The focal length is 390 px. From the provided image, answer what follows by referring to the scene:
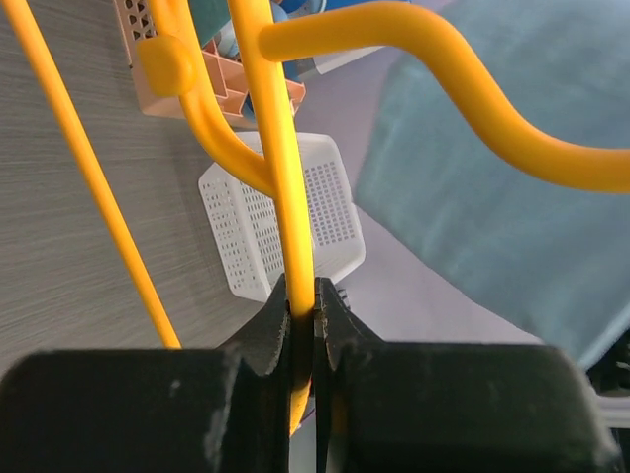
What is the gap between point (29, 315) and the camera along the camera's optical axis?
372mm

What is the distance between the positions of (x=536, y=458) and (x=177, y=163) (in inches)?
23.51

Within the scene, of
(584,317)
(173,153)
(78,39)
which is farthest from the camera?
(173,153)

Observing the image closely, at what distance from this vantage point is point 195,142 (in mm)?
608

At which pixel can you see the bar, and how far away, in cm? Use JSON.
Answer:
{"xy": [280, 168], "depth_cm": 9.0}

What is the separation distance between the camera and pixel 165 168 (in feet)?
1.804

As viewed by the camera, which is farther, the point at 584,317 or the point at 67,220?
the point at 67,220

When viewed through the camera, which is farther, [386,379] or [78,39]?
[78,39]

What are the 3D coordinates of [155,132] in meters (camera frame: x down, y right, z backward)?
(-0.146, -0.225, -0.546)

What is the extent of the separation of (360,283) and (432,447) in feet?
2.847

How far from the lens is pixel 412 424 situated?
3.1 centimetres

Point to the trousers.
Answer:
(503, 168)

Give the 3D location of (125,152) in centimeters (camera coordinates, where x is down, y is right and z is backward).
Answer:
(-10.9, -24.5, -50.0)

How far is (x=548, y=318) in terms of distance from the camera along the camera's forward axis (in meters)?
0.290

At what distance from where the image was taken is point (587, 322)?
0.274 m

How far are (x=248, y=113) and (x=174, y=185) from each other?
0.627ft

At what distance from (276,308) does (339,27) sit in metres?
0.072

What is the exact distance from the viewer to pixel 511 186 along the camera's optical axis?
28.3cm

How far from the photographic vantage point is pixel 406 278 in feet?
2.731
